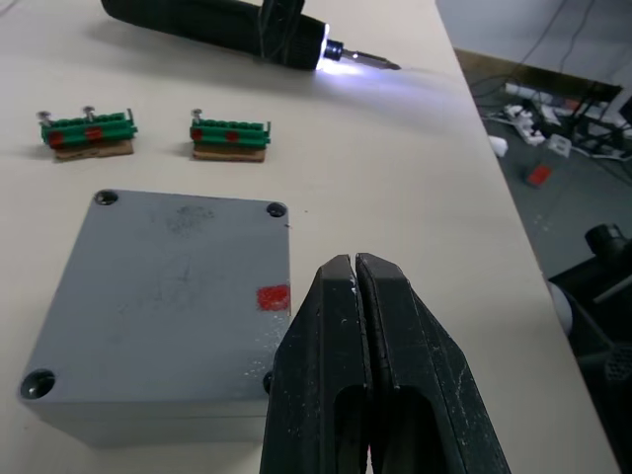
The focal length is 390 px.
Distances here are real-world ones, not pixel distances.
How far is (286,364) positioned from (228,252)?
76mm

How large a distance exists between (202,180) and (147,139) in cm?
4.8

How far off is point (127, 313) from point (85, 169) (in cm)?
14.2

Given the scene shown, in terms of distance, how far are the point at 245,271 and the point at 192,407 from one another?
4.4 cm

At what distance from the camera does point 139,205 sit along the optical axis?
139 mm

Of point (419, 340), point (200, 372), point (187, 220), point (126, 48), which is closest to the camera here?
point (419, 340)

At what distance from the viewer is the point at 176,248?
0.13 meters

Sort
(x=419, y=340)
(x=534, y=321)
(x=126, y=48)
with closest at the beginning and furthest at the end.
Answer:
(x=419, y=340) < (x=534, y=321) < (x=126, y=48)

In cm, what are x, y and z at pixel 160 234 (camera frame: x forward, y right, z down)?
(13.3, -5.3, 0.0)

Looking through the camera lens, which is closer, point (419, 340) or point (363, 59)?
point (419, 340)

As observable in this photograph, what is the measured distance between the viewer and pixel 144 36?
0.30 metres

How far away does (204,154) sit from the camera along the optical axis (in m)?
0.23

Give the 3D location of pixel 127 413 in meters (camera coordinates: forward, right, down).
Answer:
(0.107, -0.052, 0.049)

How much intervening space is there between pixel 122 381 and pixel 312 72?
0.28 metres

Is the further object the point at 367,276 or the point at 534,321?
the point at 534,321

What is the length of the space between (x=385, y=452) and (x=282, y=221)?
9.5cm

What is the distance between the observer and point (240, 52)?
0.32 m

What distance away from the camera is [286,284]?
0.13 m

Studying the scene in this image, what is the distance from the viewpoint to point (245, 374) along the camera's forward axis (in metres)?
0.11

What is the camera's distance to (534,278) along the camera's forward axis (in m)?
0.23

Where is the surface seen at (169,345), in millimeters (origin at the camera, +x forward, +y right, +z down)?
(111, -42, 31)

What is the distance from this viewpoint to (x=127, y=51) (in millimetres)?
287

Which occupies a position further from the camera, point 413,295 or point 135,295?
point 135,295
